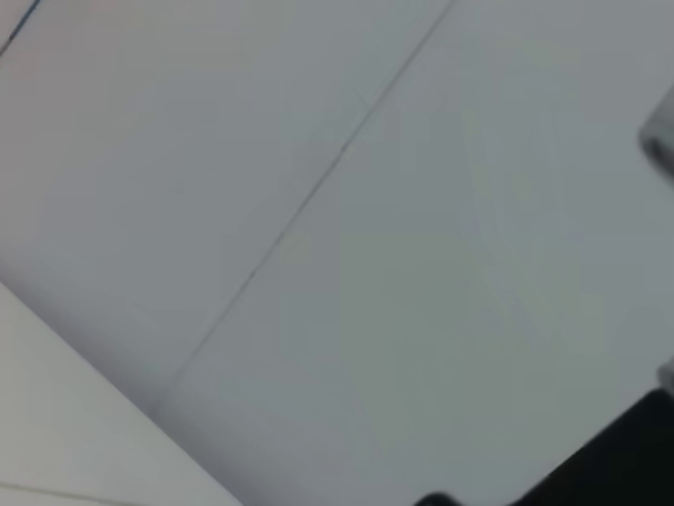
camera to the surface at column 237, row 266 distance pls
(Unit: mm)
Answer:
1122
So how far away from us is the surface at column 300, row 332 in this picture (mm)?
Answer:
1086
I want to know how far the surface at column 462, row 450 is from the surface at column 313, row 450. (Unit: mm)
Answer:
141
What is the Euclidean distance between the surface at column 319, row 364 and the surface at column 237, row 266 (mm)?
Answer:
131
